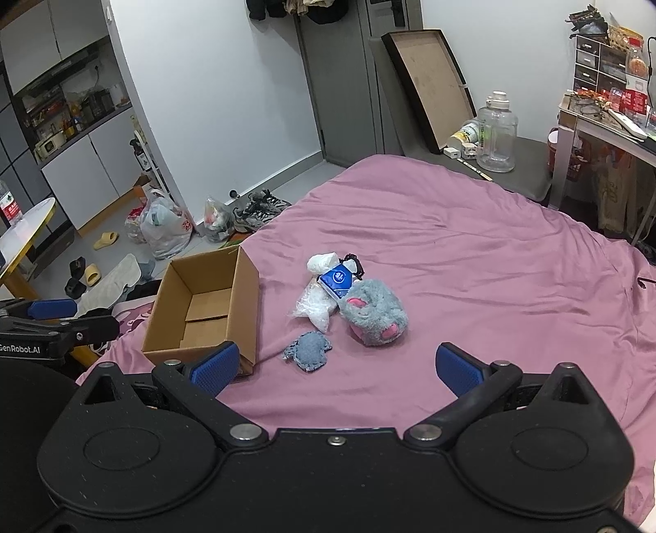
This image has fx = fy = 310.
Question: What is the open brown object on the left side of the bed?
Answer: An empty cardboard box.

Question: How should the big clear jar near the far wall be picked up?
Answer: Grip its body firmly and keep it upright.

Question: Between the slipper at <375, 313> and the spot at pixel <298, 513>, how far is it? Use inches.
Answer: 14.2in

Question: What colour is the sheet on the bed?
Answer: The sheet is a dusty pink-purple.

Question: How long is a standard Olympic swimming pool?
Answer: An Olympic swimming pool is 50 metres long.

